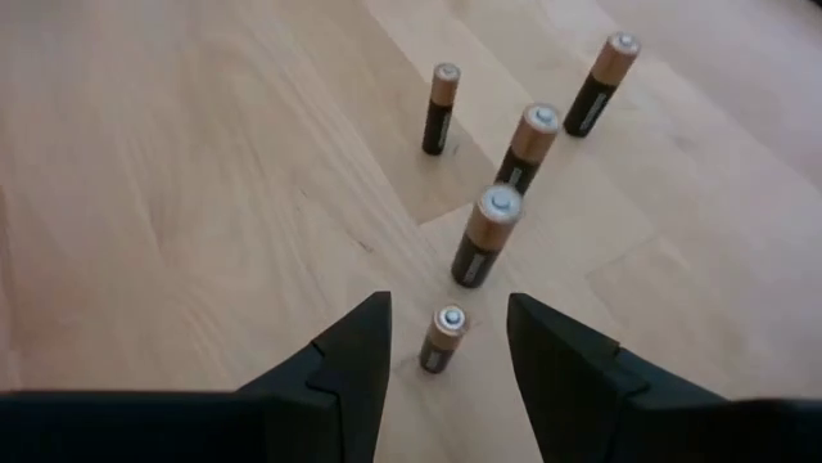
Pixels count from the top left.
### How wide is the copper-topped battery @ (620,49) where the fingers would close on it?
About 1.3 cm

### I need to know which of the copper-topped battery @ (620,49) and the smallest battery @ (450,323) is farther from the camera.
The copper-topped battery

